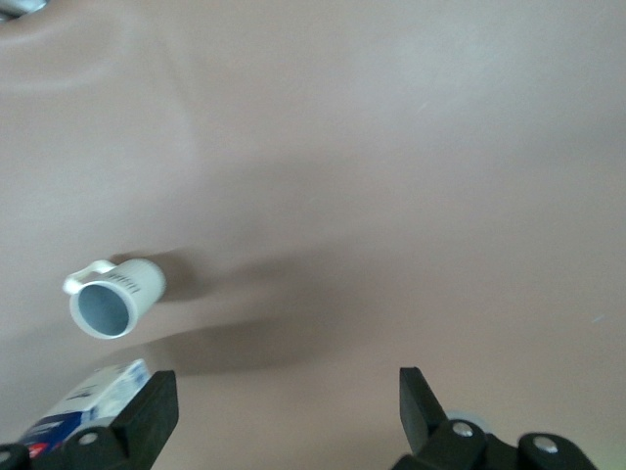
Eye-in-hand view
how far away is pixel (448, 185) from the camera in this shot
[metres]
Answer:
Pixel (448, 185) sits about 0.502 metres away.
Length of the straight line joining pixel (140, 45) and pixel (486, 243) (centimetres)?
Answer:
Around 52.7 centimetres.
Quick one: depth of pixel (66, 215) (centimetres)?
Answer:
Roughly 55.7 centimetres from the viewpoint.
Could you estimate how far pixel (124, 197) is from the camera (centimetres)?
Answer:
Looks like 54.2 centimetres.
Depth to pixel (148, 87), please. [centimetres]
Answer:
Depth: 49.5 centimetres.
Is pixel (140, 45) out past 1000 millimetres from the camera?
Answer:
No.
